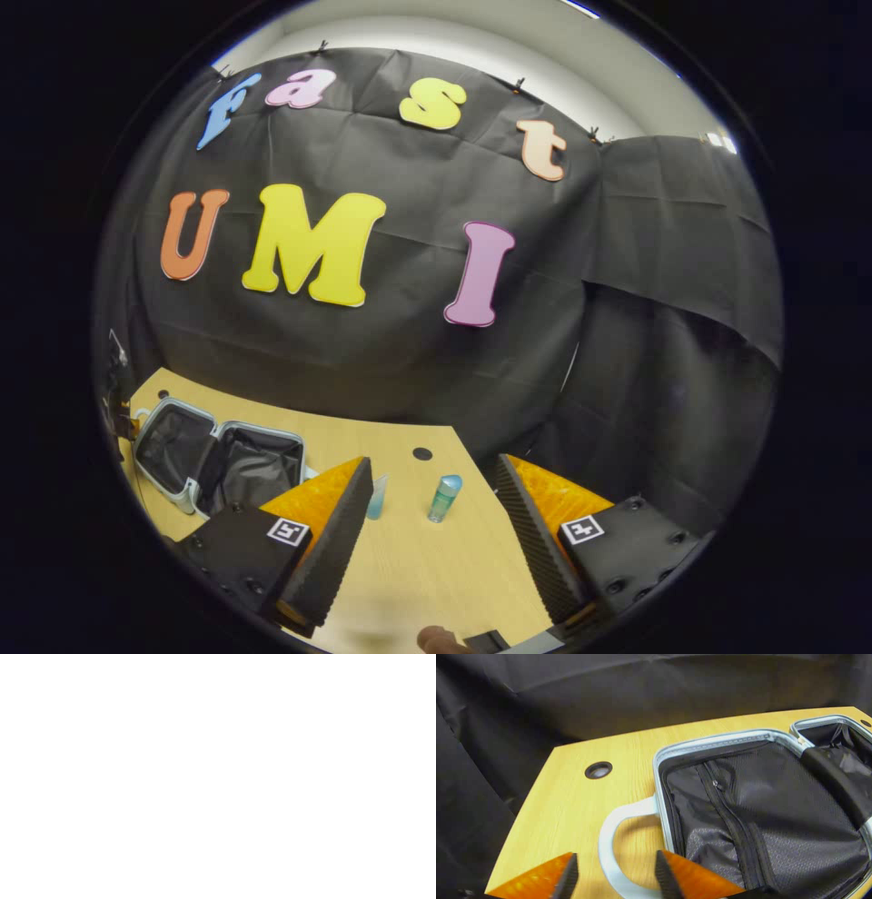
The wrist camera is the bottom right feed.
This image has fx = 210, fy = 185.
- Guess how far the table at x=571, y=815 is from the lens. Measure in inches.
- 10.1 in
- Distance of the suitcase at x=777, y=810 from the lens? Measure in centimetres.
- 20.1 cm
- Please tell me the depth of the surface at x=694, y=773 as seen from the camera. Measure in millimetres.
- 264 mm
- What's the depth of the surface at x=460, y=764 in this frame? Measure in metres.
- 0.312 m
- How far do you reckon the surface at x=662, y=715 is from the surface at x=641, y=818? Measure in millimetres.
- 295 mm
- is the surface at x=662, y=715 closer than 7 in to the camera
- No
